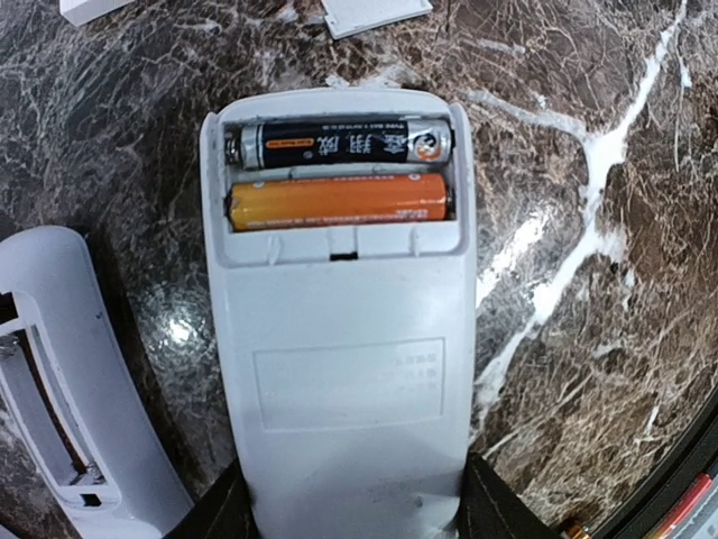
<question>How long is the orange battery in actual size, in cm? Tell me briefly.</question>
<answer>About 4.2 centimetres.</answer>
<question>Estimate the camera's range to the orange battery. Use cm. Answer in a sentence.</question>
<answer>I'd estimate 7.2 centimetres.</answer>
